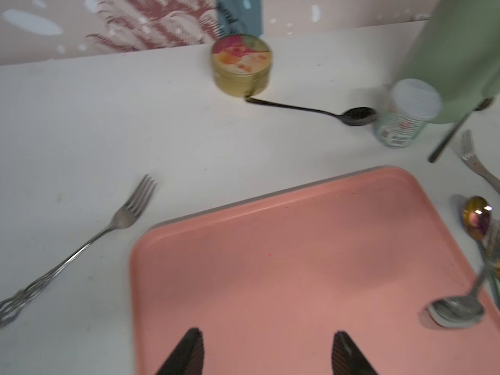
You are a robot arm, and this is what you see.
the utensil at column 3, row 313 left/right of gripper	Left.
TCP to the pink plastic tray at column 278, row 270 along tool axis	16.5cm.
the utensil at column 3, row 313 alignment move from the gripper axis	Left: 26.5cm / down: 12.6cm.
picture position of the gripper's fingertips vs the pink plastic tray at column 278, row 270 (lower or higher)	Lower.
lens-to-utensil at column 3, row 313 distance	25.5cm.
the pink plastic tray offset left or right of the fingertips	Right: 1.0cm.
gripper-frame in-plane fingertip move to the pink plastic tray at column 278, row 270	Right: 1.0cm / down: 11.9cm.
